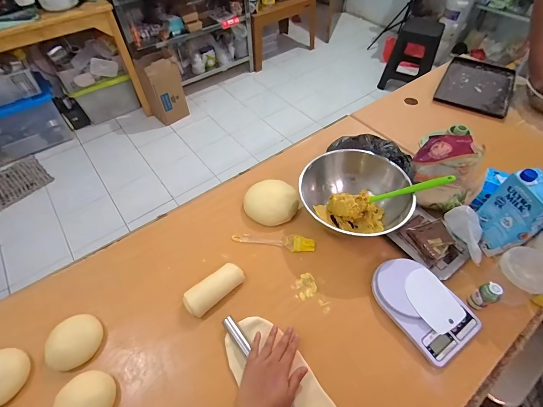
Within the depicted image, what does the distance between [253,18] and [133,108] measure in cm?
122.4

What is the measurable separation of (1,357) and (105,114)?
6.521 feet

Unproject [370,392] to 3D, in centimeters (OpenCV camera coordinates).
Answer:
(17.8, 34.1, 51.4)

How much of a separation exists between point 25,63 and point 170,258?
197.6 cm

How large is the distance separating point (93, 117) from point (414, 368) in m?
2.411

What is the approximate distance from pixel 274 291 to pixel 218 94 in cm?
201.2

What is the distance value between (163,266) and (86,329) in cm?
18.6

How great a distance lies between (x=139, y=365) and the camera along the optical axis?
0.553 metres

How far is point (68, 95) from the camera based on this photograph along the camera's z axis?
77.63 inches

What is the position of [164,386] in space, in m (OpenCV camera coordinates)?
(-0.200, 0.342, 0.533)

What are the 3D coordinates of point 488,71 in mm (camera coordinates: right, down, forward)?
(879, -536, 1157)

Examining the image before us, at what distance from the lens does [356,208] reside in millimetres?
692

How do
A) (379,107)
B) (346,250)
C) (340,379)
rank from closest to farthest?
(340,379), (346,250), (379,107)

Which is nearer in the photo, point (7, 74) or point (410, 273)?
point (410, 273)

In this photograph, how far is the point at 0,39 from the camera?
1.578 metres

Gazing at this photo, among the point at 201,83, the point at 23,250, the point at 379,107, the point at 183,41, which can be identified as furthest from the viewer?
the point at 201,83

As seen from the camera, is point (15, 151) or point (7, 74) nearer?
point (7, 74)

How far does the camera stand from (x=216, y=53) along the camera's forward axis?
2.426 meters

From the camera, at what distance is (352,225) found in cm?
73.5

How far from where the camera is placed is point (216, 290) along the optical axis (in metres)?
0.611

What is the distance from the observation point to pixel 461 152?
0.632 meters

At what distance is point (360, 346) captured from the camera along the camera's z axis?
0.555m

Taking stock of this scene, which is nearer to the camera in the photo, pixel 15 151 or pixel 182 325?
pixel 182 325
